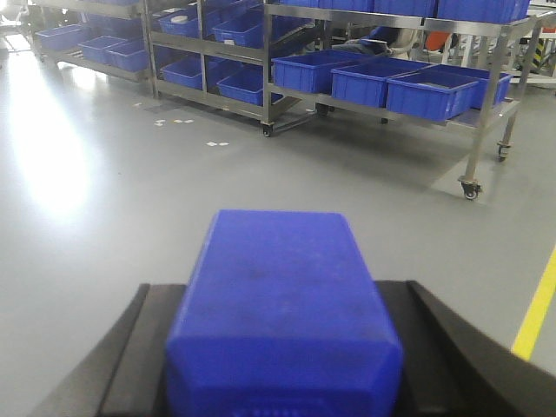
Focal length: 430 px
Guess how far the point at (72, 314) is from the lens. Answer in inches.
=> It's roughly 58.8 in from the lens.
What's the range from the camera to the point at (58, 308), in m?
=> Maybe 1.517 m.
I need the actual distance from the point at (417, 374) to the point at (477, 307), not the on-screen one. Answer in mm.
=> About 1679 mm apart.
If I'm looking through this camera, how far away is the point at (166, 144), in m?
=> Close to 2.869 m.
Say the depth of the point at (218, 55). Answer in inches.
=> 123.3 in.
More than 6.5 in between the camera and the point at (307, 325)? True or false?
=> False.
